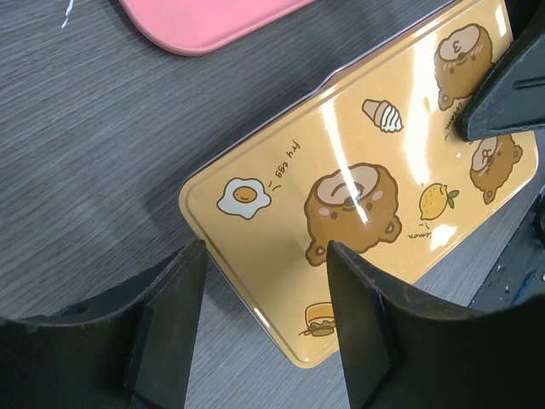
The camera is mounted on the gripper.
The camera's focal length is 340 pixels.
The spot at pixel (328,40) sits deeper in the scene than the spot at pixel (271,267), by 9.8 cm.
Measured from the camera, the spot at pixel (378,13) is 28.8 cm away.
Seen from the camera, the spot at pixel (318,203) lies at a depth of 16.2 cm.
